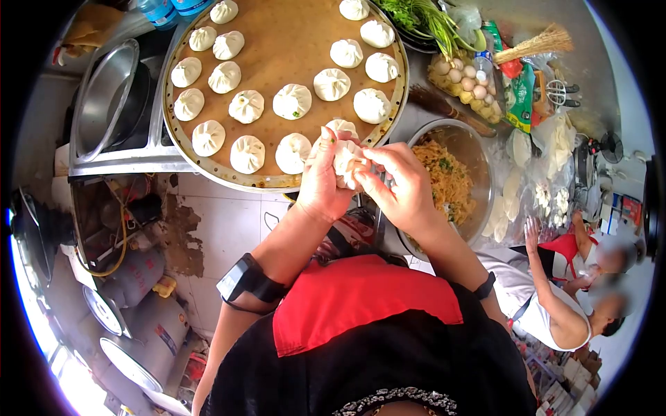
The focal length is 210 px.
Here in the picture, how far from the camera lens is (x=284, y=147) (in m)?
0.352

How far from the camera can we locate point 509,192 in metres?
0.669

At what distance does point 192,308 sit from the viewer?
1435 mm

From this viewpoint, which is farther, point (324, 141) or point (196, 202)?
point (196, 202)

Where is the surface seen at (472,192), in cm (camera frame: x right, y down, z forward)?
(43.4, -5.4, 57.5)

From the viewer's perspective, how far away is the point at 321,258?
0.377 meters

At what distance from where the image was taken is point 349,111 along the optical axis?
38.7 centimetres

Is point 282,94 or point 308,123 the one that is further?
point 308,123

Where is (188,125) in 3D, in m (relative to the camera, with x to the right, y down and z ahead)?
(-0.293, -0.166, 0.323)

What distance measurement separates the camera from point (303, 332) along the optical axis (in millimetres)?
171

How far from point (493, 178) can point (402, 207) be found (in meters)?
0.471

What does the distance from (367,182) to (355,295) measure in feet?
0.432

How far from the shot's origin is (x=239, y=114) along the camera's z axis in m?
0.320

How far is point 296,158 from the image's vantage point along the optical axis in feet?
1.148

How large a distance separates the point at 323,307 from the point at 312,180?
0.150 m

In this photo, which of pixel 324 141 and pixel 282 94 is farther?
pixel 282 94

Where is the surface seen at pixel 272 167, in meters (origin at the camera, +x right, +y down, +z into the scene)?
(-0.119, -0.079, 0.383)

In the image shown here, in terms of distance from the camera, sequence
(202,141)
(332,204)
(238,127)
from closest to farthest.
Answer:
(332,204) → (202,141) → (238,127)

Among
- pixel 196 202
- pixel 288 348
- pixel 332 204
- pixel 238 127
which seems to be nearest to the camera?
pixel 288 348

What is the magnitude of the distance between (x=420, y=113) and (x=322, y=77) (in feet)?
1.054

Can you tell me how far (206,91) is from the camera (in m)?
0.317

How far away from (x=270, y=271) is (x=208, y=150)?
242 millimetres

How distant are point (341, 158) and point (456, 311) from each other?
8.87 inches
